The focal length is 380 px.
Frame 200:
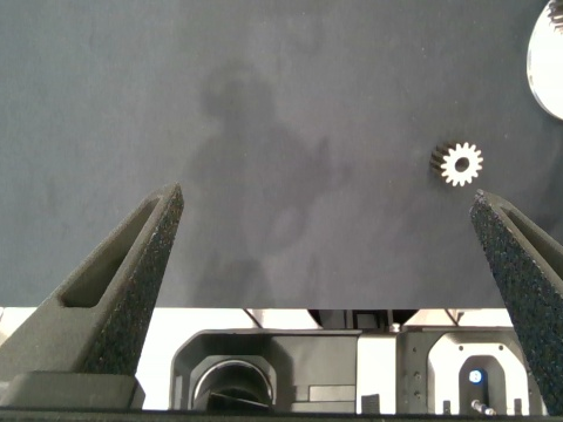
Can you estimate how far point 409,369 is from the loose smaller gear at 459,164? 30.1 cm
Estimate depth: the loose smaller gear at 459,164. 36.2 cm
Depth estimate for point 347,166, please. 37.0 cm
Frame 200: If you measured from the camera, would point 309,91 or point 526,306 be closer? Point 526,306
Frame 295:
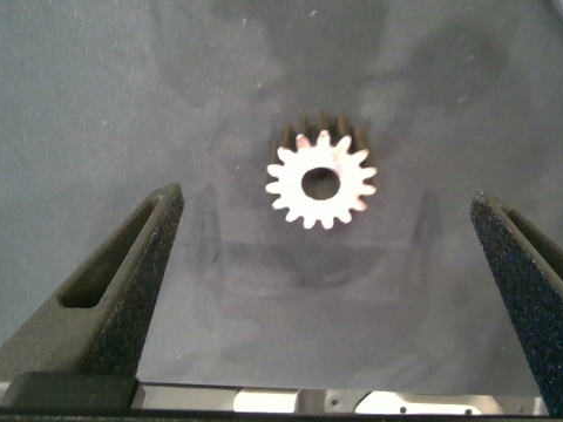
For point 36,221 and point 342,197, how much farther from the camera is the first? 4.1 cm
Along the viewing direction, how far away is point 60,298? 7.8 cm
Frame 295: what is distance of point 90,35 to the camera 14.2 cm
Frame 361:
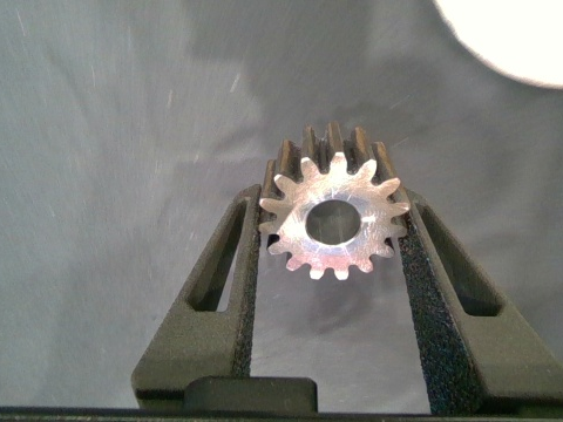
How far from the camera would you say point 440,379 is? 8.1 cm
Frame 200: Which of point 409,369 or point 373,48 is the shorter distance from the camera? Point 373,48
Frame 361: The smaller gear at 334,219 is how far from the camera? 10.9 cm
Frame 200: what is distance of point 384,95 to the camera 34.9 cm
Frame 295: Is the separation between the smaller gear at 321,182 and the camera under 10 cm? No
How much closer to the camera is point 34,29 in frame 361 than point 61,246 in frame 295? 7.3 cm
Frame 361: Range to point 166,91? 13.6 cm
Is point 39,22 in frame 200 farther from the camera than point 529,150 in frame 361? Yes
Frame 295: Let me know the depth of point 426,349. 23.0 cm
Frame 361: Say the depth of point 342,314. 18.9 cm
